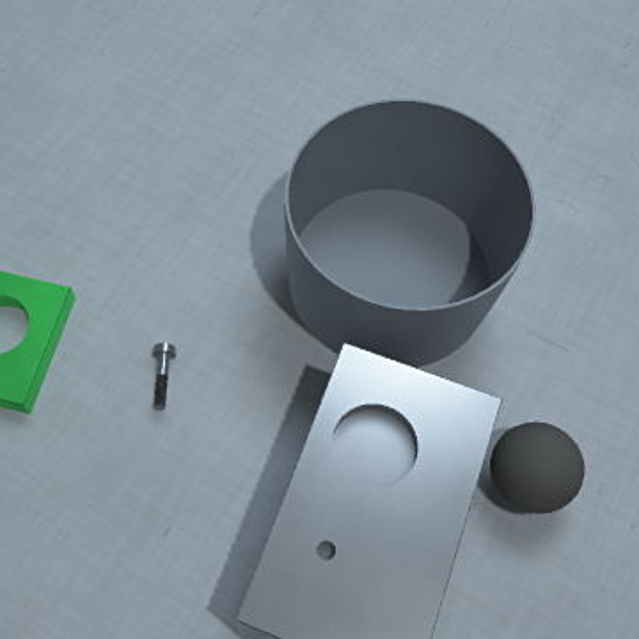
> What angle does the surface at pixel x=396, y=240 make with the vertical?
90°
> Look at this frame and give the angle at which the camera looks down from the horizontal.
65°
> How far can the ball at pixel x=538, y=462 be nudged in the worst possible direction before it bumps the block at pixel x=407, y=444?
0.8 centimetres
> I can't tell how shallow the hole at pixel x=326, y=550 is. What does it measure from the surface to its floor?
0.7 centimetres
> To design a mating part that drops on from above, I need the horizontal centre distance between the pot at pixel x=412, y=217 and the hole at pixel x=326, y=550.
15.4 centimetres
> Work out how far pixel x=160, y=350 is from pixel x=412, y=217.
14.9 centimetres
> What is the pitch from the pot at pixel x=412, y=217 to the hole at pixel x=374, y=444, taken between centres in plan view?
10.9 centimetres
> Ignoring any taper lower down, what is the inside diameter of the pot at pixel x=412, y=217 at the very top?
10.6 centimetres
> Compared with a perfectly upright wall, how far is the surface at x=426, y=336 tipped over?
3°
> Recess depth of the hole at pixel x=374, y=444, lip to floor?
0.8 centimetres
